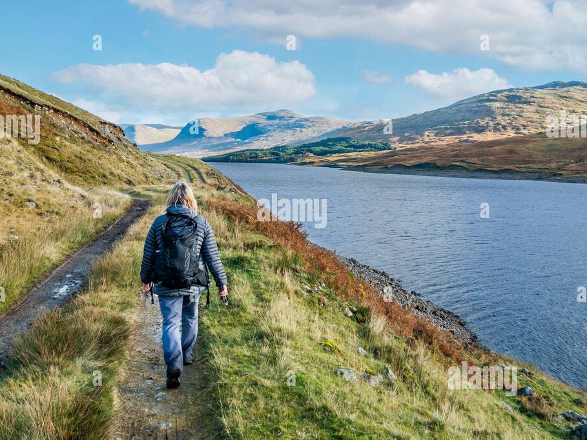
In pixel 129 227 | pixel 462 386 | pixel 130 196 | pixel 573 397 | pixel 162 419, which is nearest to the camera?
pixel 162 419

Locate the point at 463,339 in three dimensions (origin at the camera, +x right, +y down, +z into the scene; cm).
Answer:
(724, 510, 1699)

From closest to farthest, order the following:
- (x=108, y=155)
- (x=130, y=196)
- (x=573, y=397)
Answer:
1. (x=573, y=397)
2. (x=130, y=196)
3. (x=108, y=155)

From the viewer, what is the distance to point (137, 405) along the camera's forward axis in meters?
5.60

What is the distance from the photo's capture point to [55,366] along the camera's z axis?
601 cm

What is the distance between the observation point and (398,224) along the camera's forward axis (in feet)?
146

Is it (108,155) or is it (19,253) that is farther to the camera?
(108,155)

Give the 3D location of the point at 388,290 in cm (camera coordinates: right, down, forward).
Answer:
(501, 373, 2113)

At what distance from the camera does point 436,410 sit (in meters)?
7.67

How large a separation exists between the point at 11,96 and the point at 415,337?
4258cm

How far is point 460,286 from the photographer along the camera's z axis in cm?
2435

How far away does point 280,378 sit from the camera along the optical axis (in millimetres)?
6499

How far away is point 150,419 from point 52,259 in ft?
31.5

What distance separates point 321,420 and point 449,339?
11.6m

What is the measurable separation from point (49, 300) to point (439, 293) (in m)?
19.9

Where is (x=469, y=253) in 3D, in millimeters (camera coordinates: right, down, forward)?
(13991, 2706, 32103)

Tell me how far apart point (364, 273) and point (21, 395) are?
21.0 m

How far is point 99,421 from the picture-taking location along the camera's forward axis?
15.8 feet

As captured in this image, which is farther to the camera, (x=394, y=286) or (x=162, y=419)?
(x=394, y=286)

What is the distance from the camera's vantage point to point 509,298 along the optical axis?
73.8 ft

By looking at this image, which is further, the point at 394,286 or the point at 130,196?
the point at 130,196

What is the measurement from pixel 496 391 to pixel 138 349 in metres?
10.3

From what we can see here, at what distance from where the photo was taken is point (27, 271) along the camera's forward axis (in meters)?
11.0
